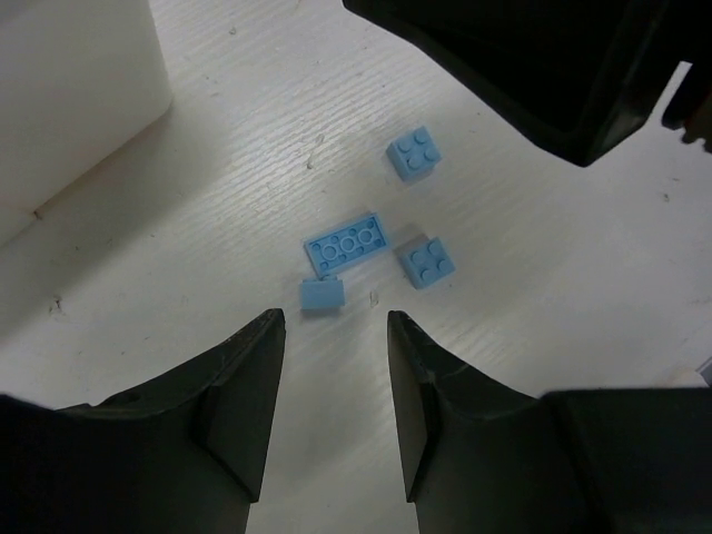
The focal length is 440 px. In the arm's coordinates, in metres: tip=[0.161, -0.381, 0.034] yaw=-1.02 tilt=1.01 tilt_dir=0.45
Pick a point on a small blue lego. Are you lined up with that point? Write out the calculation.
Small blue lego: at (335, 250)
Spot straight below the gripper: (333, 321)
Offset right in the picture ≈ 0.001 m
Offset up in the picture ≈ 0.028 m
Picture right, in the arm's axes = (cos(yaw), sin(yaw)) = (cos(-1.02), sin(-1.02)) = (0.523, -0.852)
Picture up, in the arm's axes = (-sin(yaw), cos(yaw)) = (0.852, 0.523)
Move = offset right × picture right + offset up × picture up = 0.001 × (0.523, -0.852) + 0.028 × (0.852, 0.523) = (0.024, 0.014) m
Target = tip + move = (0.161, -0.381) + (0.024, 0.014) = (0.185, -0.367) m
Distance to move = √(0.024² + 0.014²) = 0.028 m
Lined up (within 0.02 m)? 0.028 ≥ 0.02, so no
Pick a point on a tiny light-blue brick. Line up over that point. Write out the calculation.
Tiny light-blue brick: at (414, 155)
Spot straight below the gripper: (333, 321)
Offset right in the picture ≈ 0.031 m
Offset up in the picture ≈ 0.066 m
Picture right, in the arm's axes = (cos(yaw), sin(yaw)) = (cos(-1.02), sin(-1.02)) = (0.523, -0.852)
Picture up, in the arm's axes = (-sin(yaw), cos(yaw)) = (0.852, 0.523)
Move = offset right × picture right + offset up × picture up = 0.031 × (0.523, -0.852) + 0.066 × (0.852, 0.523) = (0.072, 0.008) m
Target = tip + move = (0.161, -0.381) + (0.072, 0.008) = (0.233, -0.373) m
Distance to move = √(0.072² + 0.008²) = 0.072 m
Already lined up (within 0.02 m)? 0.072 ≥ 0.02, so no
